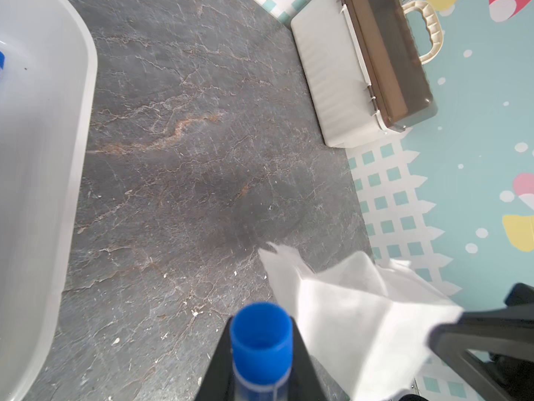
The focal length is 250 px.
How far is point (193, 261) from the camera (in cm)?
25.8
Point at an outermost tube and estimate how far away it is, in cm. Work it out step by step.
Pixel: (260, 329)
Edge pixels: (231, 343), (292, 343)
Span in the image = 292 − 231 = 61 px
Real span ≈ 1.6 cm
Distance = focal length × real span ÷ span in the image = 250 × 1.6 ÷ 61 = 6.6 cm
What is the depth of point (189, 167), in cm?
28.5
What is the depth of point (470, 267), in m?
0.550
